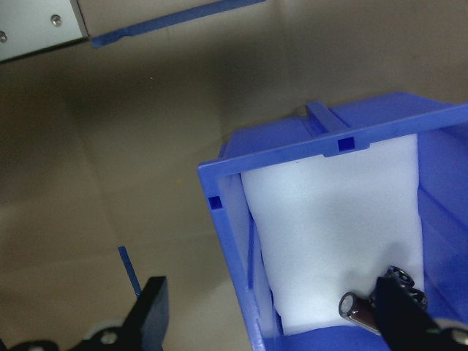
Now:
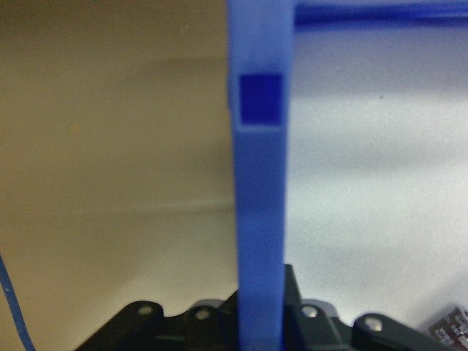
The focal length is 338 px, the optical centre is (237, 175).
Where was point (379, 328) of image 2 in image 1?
on the gripper
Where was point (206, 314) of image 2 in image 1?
on the gripper
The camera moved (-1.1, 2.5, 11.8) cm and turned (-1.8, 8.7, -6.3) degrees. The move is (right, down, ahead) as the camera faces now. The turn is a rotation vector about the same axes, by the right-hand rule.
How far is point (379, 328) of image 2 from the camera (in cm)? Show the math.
Same point in image 1: it moves with the camera, so can't triangulate
Estimated depth: about 9.9 cm
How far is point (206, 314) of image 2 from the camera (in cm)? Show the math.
Same point in image 1: it moves with the camera, so can't triangulate
Estimated depth: about 11.0 cm
